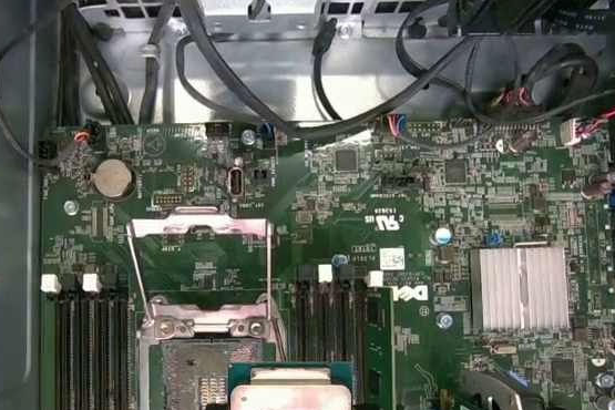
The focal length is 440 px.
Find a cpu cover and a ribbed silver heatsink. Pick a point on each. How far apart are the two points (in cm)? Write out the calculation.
Cpu cover: at (201, 218), depth ≈ 22.7 cm
Ribbed silver heatsink: at (519, 288), depth ≈ 21.8 cm
Offset in the image plane ≈ 16.4 cm
Depth offset = 22.7 - 21.8 = 0.9 cm
Distance = √(offset in the image plane² + depth offset²) = √(16.4² + 0.9²) = 16.4 cm
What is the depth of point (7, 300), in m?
0.205
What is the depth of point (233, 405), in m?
0.154
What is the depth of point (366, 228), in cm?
23.1
